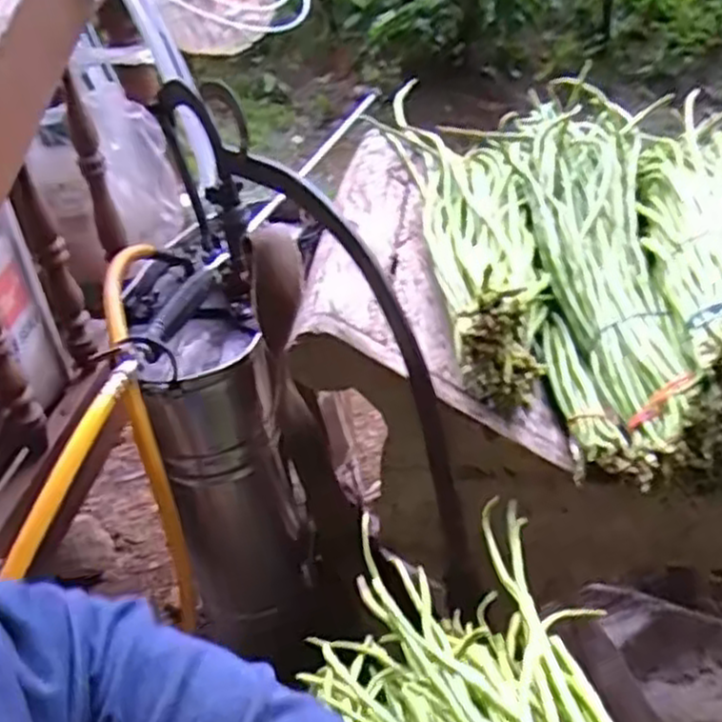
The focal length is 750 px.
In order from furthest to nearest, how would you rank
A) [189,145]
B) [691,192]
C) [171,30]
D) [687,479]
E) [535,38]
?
1. [535,38]
2. [171,30]
3. [189,145]
4. [691,192]
5. [687,479]

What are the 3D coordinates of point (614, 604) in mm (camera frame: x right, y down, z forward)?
(291, 279, 865)

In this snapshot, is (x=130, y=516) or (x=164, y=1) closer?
(x=164, y=1)

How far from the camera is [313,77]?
2569mm

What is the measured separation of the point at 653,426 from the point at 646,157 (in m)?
0.40

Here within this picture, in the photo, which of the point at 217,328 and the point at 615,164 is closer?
the point at 217,328

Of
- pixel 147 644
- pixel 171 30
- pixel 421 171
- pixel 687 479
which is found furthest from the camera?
pixel 171 30

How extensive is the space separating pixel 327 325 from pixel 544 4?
7.558 ft

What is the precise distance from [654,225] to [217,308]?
43.3 cm

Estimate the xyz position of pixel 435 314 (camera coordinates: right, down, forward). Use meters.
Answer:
(0.066, -0.041, 0.665)

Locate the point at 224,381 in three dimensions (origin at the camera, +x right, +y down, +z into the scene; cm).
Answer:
(-11.7, 1.8, 64.6)

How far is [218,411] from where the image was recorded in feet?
2.20

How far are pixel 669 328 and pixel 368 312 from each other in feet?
0.85

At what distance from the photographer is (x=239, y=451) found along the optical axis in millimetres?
689

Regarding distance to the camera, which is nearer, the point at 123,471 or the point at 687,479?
the point at 687,479

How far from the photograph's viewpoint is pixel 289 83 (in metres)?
2.60

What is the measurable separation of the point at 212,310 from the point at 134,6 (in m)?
0.38

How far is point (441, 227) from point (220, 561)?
1.830 ft

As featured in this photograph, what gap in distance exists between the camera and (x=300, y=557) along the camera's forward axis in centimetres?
103.9

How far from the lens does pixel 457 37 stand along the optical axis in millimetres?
2552

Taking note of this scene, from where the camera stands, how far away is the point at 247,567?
3.404 feet

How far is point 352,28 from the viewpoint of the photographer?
240.9cm

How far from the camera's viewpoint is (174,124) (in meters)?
0.75
